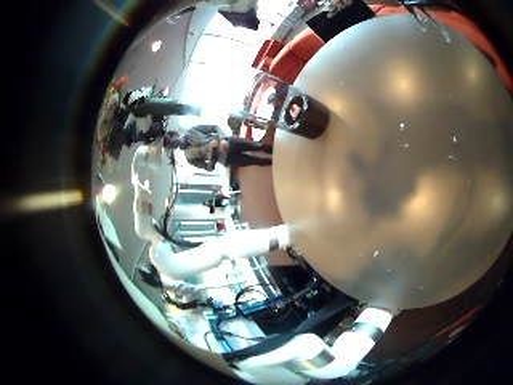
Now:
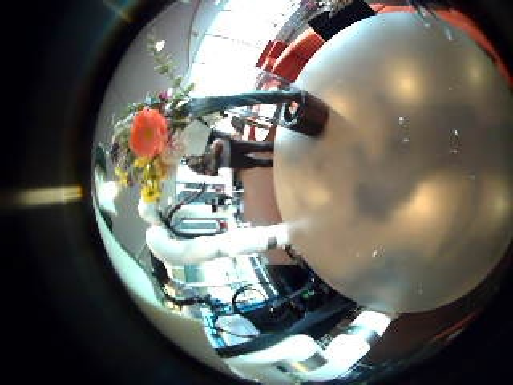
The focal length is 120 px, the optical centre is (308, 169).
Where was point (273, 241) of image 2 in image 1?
[274, 243]
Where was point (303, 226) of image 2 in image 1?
[304, 227]
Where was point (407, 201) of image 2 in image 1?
[407, 201]
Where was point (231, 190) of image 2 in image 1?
[228, 190]
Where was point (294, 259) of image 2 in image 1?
[294, 259]
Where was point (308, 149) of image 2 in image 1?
[309, 152]
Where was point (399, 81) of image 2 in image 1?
[399, 82]
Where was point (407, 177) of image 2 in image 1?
[407, 179]
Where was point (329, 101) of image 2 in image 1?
[330, 104]
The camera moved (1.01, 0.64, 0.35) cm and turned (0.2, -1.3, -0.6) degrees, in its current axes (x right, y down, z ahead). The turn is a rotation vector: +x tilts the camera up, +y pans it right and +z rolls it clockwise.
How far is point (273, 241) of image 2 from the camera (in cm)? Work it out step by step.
Same point in image 1: (274, 243)
Lens distortion: too large to triangulate
Depth ≈ 40.0 cm
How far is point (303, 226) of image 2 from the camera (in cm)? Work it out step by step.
Same point in image 1: (304, 227)
Lens distortion: small
Without the rotation = (304, 227) rotated by (-0.2, 1.3, 0.6) degrees = (306, 227)
Parallax in x = 306 − 303 = 3 px, too small to triangulate
Depth ≈ 36.6 cm
